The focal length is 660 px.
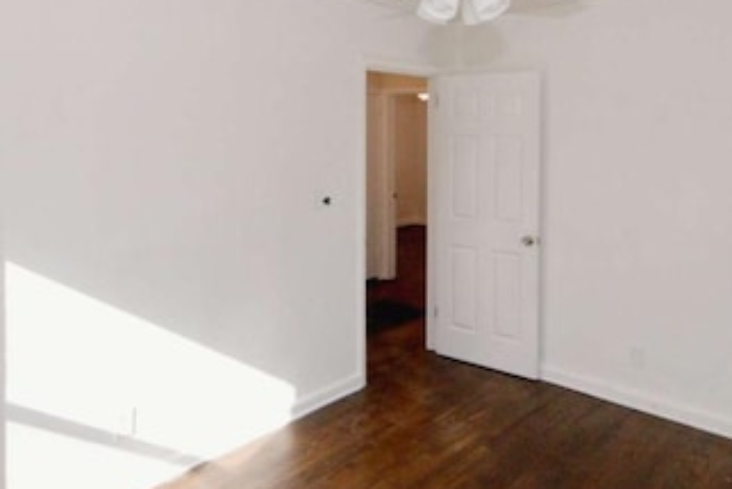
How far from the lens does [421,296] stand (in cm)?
670

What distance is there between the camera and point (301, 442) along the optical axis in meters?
3.60

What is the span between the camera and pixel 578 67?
4056 mm

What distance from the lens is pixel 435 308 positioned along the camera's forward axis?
5.01 m

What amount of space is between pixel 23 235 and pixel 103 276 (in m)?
0.38

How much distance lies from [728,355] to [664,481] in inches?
35.1

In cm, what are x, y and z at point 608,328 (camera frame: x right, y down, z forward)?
(153, 53, 406)

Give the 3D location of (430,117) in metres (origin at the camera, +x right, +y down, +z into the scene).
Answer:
(0.49, -0.94, 4.88)

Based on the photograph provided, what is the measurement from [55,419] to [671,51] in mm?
3620

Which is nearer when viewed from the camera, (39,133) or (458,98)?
(39,133)

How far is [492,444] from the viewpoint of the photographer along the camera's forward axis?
3506mm

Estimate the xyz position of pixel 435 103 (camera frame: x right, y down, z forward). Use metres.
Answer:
(0.51, -1.03, 4.80)

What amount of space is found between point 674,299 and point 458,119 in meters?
1.90

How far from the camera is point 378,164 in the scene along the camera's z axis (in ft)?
24.2

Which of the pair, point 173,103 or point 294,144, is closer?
point 173,103

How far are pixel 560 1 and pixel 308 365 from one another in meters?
2.68

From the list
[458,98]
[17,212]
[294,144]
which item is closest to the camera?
[17,212]

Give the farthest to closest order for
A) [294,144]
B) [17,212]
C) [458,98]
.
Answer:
1. [458,98]
2. [294,144]
3. [17,212]

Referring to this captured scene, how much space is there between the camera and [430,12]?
7.01 feet

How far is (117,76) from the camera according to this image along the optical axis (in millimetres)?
2922

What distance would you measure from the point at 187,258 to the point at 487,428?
190 centimetres

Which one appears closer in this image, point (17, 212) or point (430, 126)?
point (17, 212)

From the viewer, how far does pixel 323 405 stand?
4.04 metres
